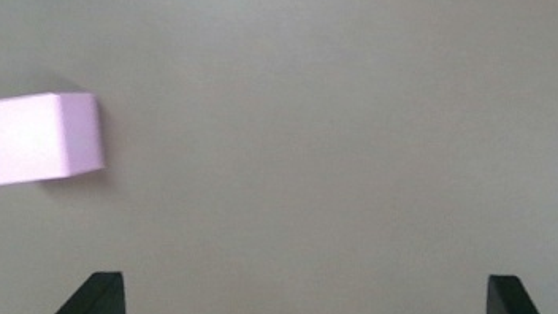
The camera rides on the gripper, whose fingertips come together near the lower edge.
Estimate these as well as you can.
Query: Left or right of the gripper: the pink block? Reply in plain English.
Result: Confirmed: left.
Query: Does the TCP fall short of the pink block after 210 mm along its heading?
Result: Yes.
